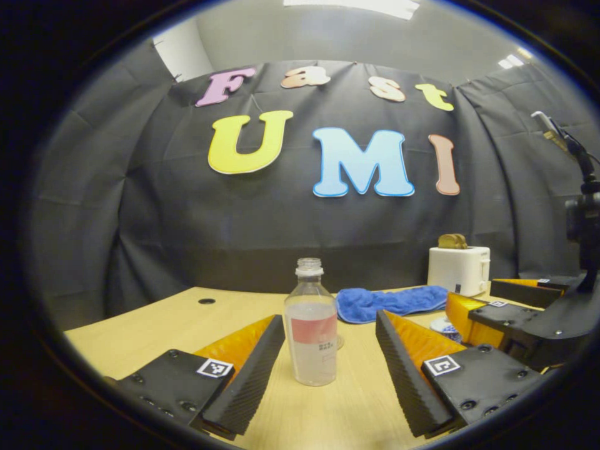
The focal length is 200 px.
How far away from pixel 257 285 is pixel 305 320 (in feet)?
1.654

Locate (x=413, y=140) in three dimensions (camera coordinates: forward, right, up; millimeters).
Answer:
(623, 431, 383)

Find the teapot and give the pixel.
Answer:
(442, 326)

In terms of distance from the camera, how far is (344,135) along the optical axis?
2.150ft

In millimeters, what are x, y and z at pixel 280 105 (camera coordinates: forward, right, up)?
(707, -100, 572)

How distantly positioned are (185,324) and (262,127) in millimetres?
792

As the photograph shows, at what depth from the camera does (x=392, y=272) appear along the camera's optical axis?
602mm

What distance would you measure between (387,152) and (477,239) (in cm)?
53.8

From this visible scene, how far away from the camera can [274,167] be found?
2.218 ft

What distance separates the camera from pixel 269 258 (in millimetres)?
652

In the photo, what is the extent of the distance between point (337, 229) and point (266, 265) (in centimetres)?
27.0

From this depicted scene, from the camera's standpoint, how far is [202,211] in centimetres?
69.8

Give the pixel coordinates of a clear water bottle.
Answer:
(311, 331)

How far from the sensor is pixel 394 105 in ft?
2.109

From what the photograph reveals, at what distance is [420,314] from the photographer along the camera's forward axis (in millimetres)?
390

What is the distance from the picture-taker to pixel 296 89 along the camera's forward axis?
0.709 m
